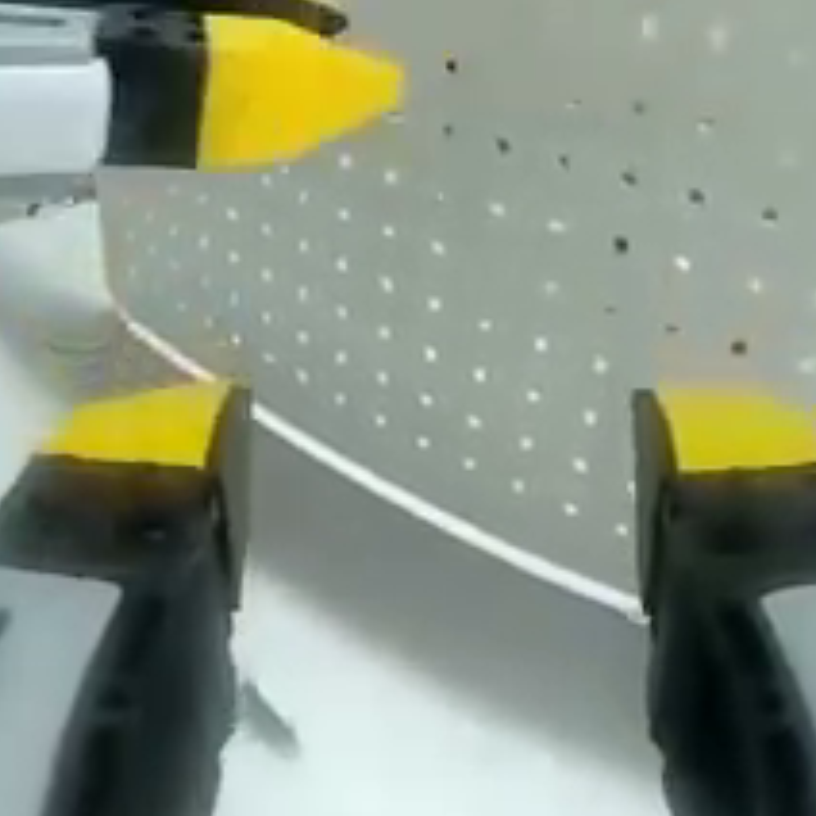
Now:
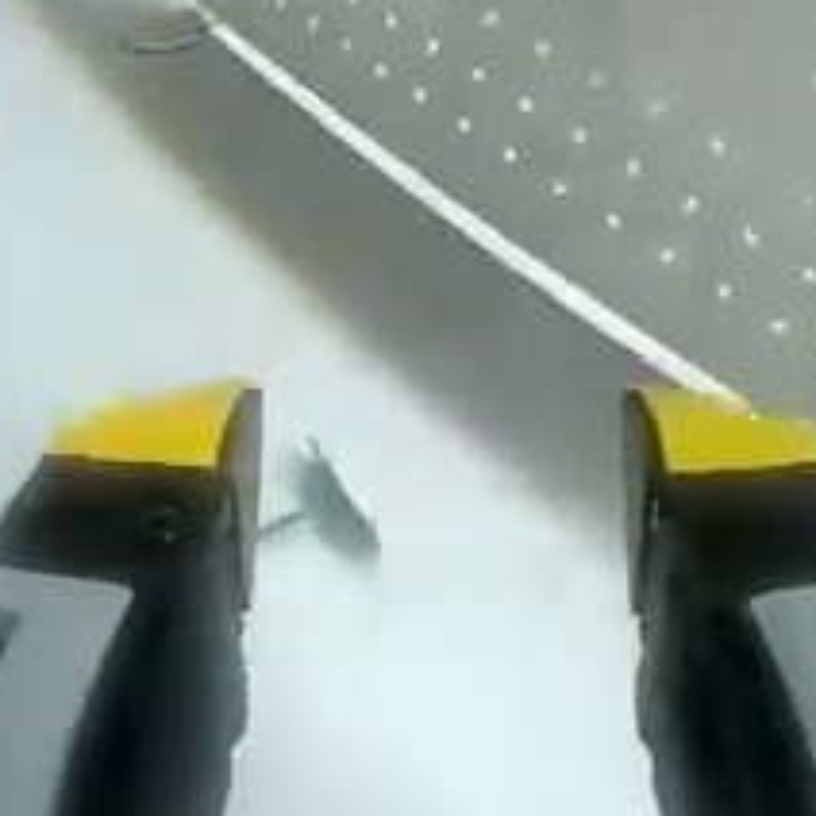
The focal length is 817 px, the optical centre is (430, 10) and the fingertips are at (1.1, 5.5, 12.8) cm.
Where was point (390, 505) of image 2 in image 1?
[310, 709]
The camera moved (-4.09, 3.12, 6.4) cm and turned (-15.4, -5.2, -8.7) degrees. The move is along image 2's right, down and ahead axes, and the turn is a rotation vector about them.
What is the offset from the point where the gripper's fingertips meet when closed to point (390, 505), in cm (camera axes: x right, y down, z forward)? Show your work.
Match in image 1: (310, 709)
Lens distortion: too large to triangulate
Depth ≈ 22.2 cm
Right of the camera ≈ -1.3 cm
Down from the camera ≈ 15.6 cm
From the fingertips = (right, down, depth) − fingertips = (-1.3, 15.6, 22.2) − (1.1, 5.5, 12.8) = (-2.4, 10.1, 9.4) cm
Between the fingers? no
